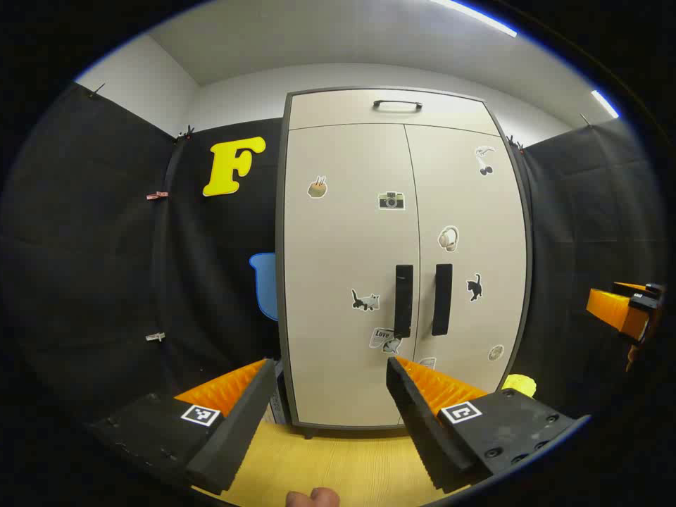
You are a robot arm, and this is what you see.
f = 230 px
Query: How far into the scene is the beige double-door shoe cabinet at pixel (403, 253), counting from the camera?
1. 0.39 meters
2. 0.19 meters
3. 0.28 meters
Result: 1.
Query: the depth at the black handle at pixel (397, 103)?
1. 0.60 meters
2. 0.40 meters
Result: 2.
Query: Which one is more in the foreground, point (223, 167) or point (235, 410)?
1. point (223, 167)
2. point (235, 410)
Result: 2.
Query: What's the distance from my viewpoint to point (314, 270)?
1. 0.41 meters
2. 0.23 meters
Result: 1.
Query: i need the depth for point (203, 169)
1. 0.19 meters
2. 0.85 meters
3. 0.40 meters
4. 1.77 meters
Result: 2.
